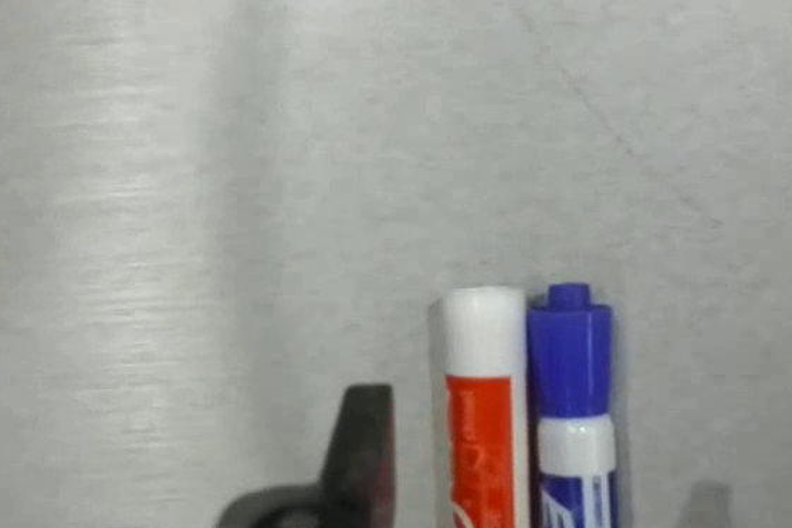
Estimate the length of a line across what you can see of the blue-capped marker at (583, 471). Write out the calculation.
Physical size: about 1.6 cm
Endpoints: (540, 473), (615, 471)
Size in pixels = sqrt((615 - 540)^2 + (473 - 471)^2) = 75 px
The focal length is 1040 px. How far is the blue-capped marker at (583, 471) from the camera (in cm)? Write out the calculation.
Depth = focal length * physical size / size in pixels = 1040 * 1.6 / 75 = 22.2 cm
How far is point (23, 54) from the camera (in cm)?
23.2
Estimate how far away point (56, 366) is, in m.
0.236
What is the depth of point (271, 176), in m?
0.233
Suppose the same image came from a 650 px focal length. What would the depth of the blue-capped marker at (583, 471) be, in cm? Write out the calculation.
Depth = focal length * physical size / size in pixels = 650 * 1.6 / 75 = 13.9 cm
